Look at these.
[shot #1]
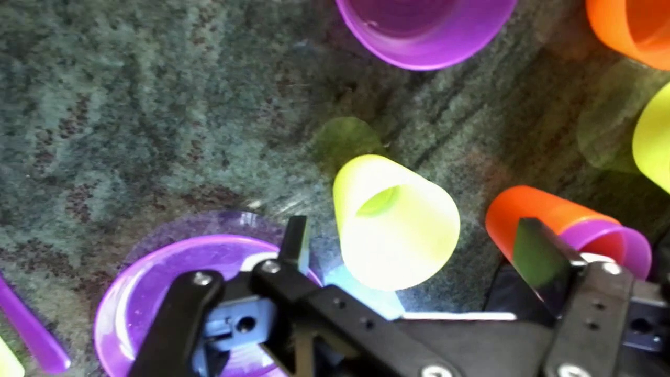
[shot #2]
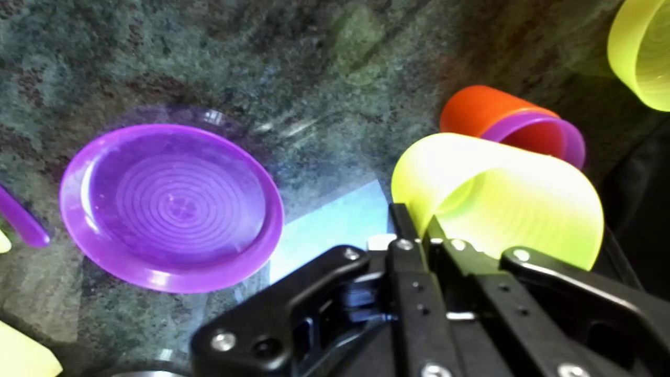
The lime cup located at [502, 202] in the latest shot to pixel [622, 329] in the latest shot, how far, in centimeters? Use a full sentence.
The straight-line distance between the lime cup located at [502, 202] in the latest shot and pixel [622, 329] in the latest shot is 11.2cm.
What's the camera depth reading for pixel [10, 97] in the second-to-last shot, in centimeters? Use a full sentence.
From where the picture was taken, pixel [10, 97] in the second-to-last shot is about 23.9cm away.
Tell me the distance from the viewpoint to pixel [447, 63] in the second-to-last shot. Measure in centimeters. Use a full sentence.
Pixel [447, 63] in the second-to-last shot appears at a camera distance of 23.8cm.
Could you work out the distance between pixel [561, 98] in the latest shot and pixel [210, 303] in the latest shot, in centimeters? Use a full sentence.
The estimated distance from pixel [210, 303] in the latest shot to pixel [561, 98] in the latest shot is 41.4cm.
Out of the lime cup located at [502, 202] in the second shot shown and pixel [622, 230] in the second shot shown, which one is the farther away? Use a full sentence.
Comparing how far the lime cup located at [502, 202] in the second shot shown and pixel [622, 230] in the second shot shown are from the camera, the farther is pixel [622, 230] in the second shot shown.
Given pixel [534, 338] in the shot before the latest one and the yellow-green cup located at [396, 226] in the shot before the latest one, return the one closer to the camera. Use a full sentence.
Of pixel [534, 338] in the shot before the latest one and the yellow-green cup located at [396, 226] in the shot before the latest one, the camera is closer to pixel [534, 338] in the shot before the latest one.
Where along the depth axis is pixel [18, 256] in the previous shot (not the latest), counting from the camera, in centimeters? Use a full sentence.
The distance from the camera to pixel [18, 256] in the previous shot (not the latest) is 27.8cm.
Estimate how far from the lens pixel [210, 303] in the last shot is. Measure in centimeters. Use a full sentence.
The distance between the lens and pixel [210, 303] in the last shot is 43.4cm.
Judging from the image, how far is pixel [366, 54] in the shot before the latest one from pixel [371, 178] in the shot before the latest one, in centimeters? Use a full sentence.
As the crow flies, pixel [366, 54] in the shot before the latest one to pixel [371, 178] in the shot before the latest one is 9.5cm.
